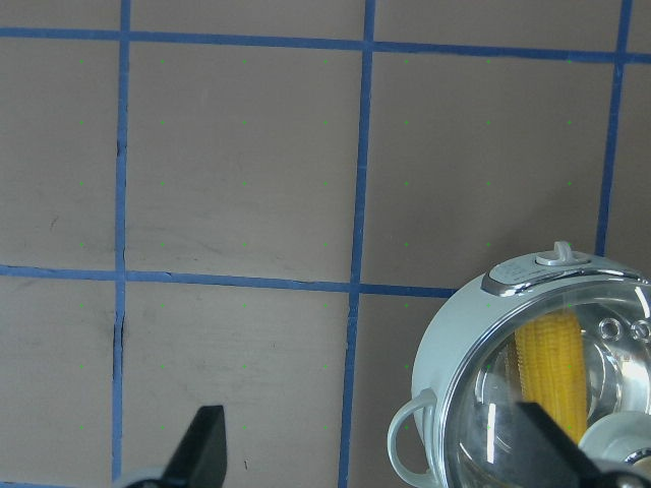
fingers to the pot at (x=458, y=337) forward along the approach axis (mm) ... 209
